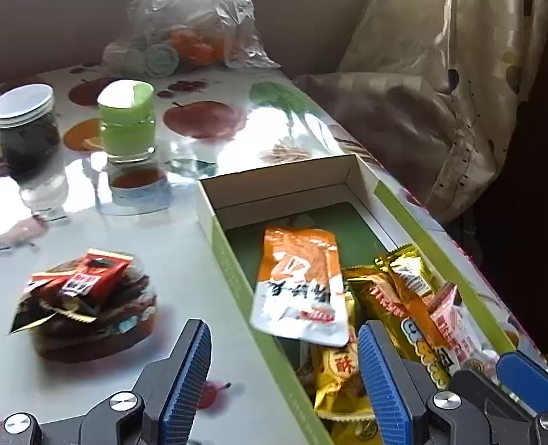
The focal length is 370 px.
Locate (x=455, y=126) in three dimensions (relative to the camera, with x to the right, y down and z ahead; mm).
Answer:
(331, -179, 608)

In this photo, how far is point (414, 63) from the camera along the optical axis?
0.649 m

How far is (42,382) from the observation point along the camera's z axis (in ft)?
0.588

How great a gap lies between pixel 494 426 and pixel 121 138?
1.084ft

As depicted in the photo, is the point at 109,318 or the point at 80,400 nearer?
the point at 80,400

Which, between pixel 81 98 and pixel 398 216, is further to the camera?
pixel 81 98

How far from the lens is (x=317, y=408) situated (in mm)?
169

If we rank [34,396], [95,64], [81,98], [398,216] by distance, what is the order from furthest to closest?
[95,64] → [81,98] → [398,216] → [34,396]

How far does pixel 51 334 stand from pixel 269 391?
14.4cm

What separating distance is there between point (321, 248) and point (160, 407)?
0.653 feet

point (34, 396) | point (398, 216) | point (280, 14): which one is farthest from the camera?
point (280, 14)

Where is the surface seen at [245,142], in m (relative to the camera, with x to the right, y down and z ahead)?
(-0.029, -0.083, 0.378)

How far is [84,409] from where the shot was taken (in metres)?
0.175

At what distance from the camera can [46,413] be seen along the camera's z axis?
6.56 inches

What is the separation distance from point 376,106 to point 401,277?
450 millimetres

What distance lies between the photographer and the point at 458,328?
20.2 cm

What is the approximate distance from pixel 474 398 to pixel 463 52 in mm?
596

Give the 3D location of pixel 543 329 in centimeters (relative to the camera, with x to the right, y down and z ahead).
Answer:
(71.3, 27.7, 76.3)

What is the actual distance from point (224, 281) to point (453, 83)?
527mm

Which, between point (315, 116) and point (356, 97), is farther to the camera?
point (356, 97)

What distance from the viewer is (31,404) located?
0.549 feet

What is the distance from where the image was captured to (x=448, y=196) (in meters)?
0.608

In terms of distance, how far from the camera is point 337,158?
0.319 metres
